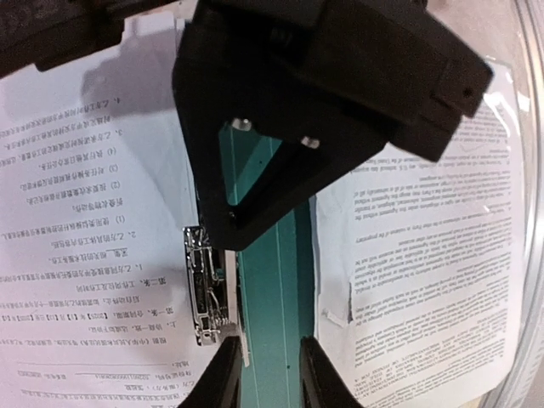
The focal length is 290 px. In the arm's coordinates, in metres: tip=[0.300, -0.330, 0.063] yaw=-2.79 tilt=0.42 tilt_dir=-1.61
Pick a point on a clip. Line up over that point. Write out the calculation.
Clip: at (204, 289)
Where the gripper would land: (250, 292)
Error right in the picture: about -0.025 m
Error up in the picture: about 0.002 m
Picture right, in the arm's axes = (cos(yaw), sin(yaw)) = (cos(-2.79), sin(-2.79)) = (-0.939, -0.344)
Picture up, in the arm's axes = (-sin(yaw), cos(yaw)) = (0.344, -0.939)
Move = error right * picture right + error up * picture up = -0.025 * (-0.939, -0.344) + 0.002 * (0.344, -0.939) = (0.024, 0.007) m
Target = tip + move = (0.300, -0.330) + (0.024, 0.007) = (0.324, -0.323) m
Distance to move = sqrt(0.024^2 + 0.007^2) = 0.025 m
Lined up before moving (within 0.02 m)? 0.025 >= 0.02, so no
